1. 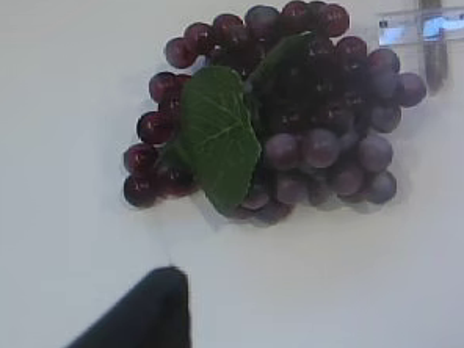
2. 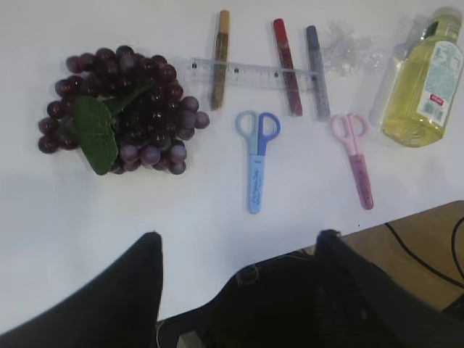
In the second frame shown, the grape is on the left.
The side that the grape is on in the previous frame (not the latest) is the right.
